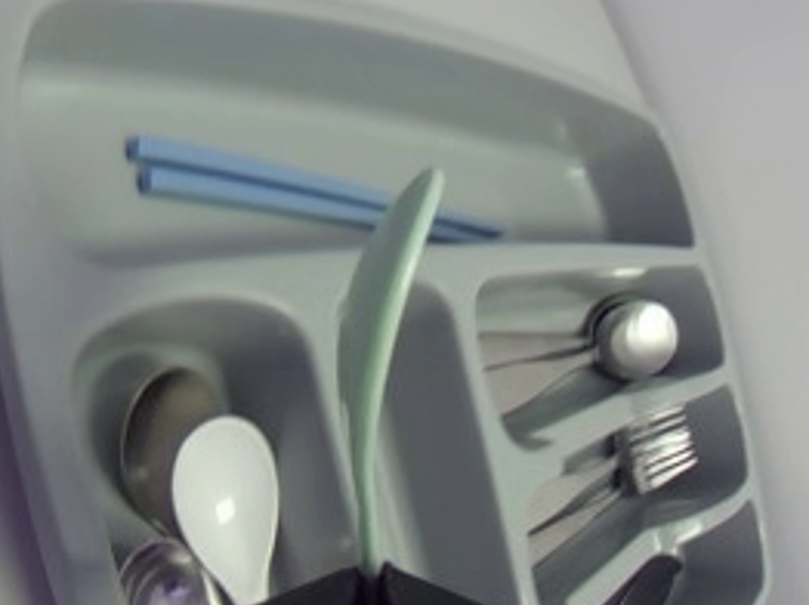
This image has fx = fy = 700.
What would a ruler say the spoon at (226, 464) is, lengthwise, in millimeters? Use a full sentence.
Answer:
In the real world, the longest dimension of the spoon at (226, 464) is about 42 millimeters.
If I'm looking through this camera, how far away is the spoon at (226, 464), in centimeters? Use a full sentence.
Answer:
The spoon at (226, 464) appears at a camera distance of 16.3 centimeters.
